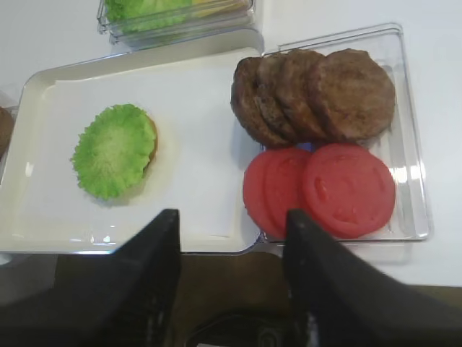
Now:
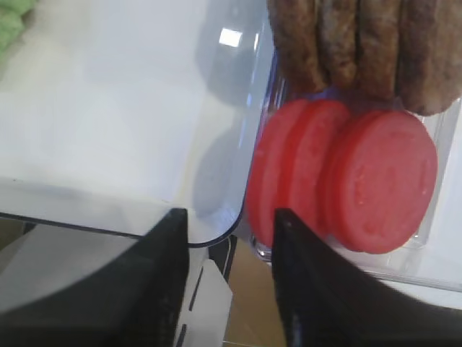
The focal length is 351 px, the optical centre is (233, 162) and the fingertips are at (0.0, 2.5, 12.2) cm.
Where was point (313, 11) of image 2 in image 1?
[256, 107]
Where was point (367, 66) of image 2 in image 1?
[293, 123]
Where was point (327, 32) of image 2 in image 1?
[264, 113]
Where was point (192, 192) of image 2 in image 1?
[240, 228]
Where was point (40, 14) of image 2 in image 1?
[158, 156]
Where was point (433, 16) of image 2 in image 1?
[318, 90]
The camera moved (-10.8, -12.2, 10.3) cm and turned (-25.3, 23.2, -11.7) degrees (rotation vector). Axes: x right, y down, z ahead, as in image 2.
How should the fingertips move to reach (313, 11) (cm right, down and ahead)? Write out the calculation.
In image 1: (256, 107)
Lens distortion: small
With the camera's turn undone = (256, 107) rotated by (25.3, -23.2, 11.7) degrees = (131, -96)
Parallax in x = 131 - 313 = -182 px
Pixels from centre = 131 - 233 = -102 px
Depth = (focal length * move right - pixels from centre * move ahead) / parallax = (351 * (-10.8) - (-102) * 10.3) / (-182) = (-3790.8 - (-1050.6)) / (-182) = -2740.2 / (-182) = 15.1 cm
Right of the camera = (x - centre x) * depth / focal length = (313 - 233) * 15.1 / 351 = 3.4 cm
Down from the camera = (y - centre y) * depth / focal length = (11 - 162) * 15.1 / 351 = -6.5 cm
From the fingertips = (right, down, depth) - fingertips = (3.4, -6.5, 15.1) - (0.0, 2.5, 12.2) = (3.4, -9.0, 2.9) cm
Is that point where the fingertips would close? no
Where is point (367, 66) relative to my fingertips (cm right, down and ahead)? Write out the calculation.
In image 1: (293, 123)
Lens distortion: small
With the camera's turn undone = (293, 123) rotated by (25.3, -23.2, 11.7) degrees = (172, -56)
Parallax in x = 172 - 367 = -195 px
Pixels from centre = 172 - 233 = -61 px
Depth = (focal length * move right - pixels from centre * move ahead) / parallax = (351 * (-10.8) - (-61) * 10.3) / (-195) = (-3790.8 - (-628.3)) / (-195) = -3162.5 / (-195) = 16.2 cm
Right of the camera = (x - centre x) * depth / focal length = (367 - 233) * 16.2 / 351 = 6.2 cm
Down from the camera = (y - centre y) * depth / focal length = (66 - 162) * 16.2 / 351 = -4.4 cm
From the fingertips = (right, down, depth) - fingertips = (6.2, -4.4, 16.2) - (0.0, 2.5, 12.2) = (6.2, -6.9, 4.0) cm
Is that point where the fingertips would close? no
